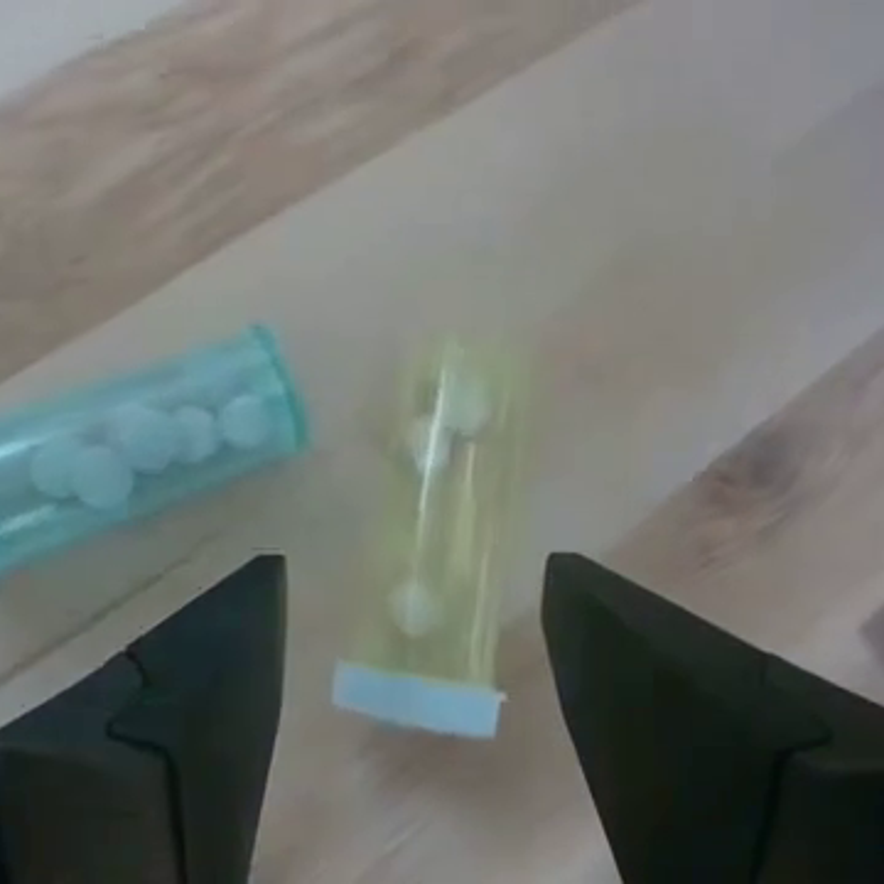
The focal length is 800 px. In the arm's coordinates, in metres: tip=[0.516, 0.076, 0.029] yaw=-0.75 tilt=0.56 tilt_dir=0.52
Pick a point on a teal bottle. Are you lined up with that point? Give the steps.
Teal bottle: pixel (87, 462)
Where the gripper would land: (363, 581)
Gap right in the picture ≈ -0.047 m
Gap up in the picture ≈ 0.019 m
Picture right, in the arm's axes = (cos(yaw), sin(yaw)) = (cos(-0.75), sin(-0.75)) = (0.732, -0.682)
Picture up, in the arm's axes = (-sin(yaw), cos(yaw)) = (0.682, 0.732)
Move = gap right × picture right + gap up × picture up = -0.047 × (0.732, -0.682) + 0.019 × (0.682, 0.732) = (-0.021, 0.046) m
New position = tip + move = (0.516, 0.076) + (-0.021, 0.046) = (0.495, 0.122) m
Length of the move = √((-0.021)² + 0.046²) = 0.051 m
Lined up (within 0.02 m)? 0.051 ≥ 0.02, so no
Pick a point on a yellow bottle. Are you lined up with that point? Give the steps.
Yellow bottle: pixel (443, 534)
Where the gripper would land: (363, 581)
Gap right in the picture ≈ 0.014 m
Gap up in the picture ≈ 0.009 m
Picture right, in the arm's axes = (cos(yaw), sin(yaw)) = (cos(-0.75), sin(-0.75)) = (0.732, -0.682)
Picture up, in the arm's axes = (-sin(yaw), cos(yaw)) = (0.682, 0.732)
Move = gap right × picture right + gap up × picture up = 0.014 × (0.732, -0.682) + 0.009 × (0.682, 0.732) = (0.016, -0.003) m
New position = tip + move = (0.516, 0.076) + (0.016, -0.003) = (0.532, 0.073) m
Length of the move = √(0.016² + (-0.003)²) = 0.016 m
Lined up (within 0.02 m)? 0.016 < 0.02, so yes
